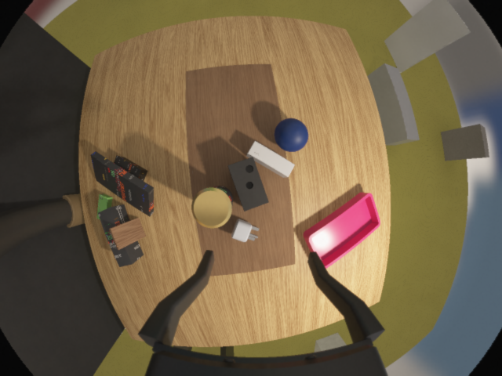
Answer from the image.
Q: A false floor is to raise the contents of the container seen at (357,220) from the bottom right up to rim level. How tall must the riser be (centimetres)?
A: 2.7
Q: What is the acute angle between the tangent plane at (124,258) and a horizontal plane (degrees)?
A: 1
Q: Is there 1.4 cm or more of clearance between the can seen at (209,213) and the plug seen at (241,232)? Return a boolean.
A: true
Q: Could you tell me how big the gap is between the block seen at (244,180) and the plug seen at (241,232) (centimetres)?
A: 2.4
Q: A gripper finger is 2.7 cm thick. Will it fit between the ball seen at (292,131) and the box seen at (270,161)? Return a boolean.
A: false
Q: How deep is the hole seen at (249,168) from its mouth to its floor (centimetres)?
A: 1.1
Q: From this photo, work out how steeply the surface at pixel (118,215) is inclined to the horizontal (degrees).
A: 90
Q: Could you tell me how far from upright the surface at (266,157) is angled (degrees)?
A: 89
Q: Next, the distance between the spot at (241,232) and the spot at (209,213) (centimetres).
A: 12.3
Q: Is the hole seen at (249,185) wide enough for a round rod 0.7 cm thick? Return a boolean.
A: true
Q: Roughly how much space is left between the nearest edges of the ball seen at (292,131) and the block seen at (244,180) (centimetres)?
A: 5.8
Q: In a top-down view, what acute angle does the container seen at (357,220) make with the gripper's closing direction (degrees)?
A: 31
